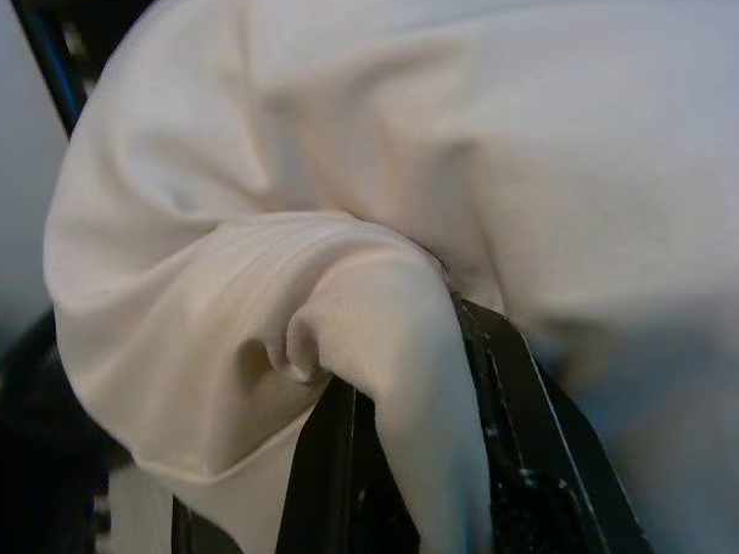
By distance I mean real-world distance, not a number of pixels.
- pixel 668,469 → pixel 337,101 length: 8.3cm
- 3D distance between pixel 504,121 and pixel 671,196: 2.6cm
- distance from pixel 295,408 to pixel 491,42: 6.9cm
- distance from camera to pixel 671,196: 6.7cm
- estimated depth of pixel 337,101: 9.1cm
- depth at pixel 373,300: 6.6cm
